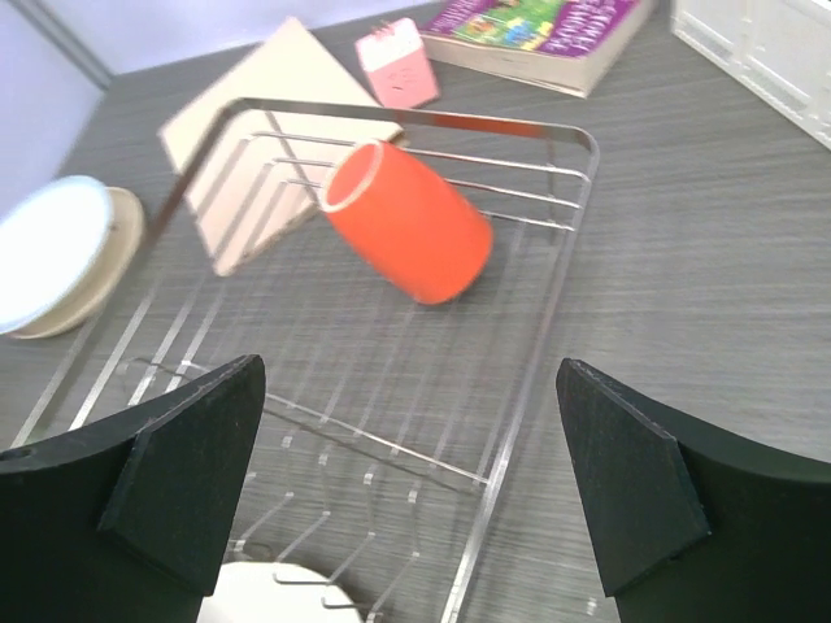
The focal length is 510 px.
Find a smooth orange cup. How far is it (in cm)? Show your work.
Position in the image: (417, 230)
Opposite edges: (340, 164), (473, 279)
Span in pixels = sqrt((473 - 340)^2 + (279 - 164)^2) = 176 px
Actual span: about 12.0 cm
Depth = focal length * actual span / span in pixels = 510 * 12.0 / 176 = 34.8 cm
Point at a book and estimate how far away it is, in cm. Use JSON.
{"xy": [561, 46], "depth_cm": 45.1}
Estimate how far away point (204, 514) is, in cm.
10.8
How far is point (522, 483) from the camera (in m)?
0.329
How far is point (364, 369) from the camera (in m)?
0.407
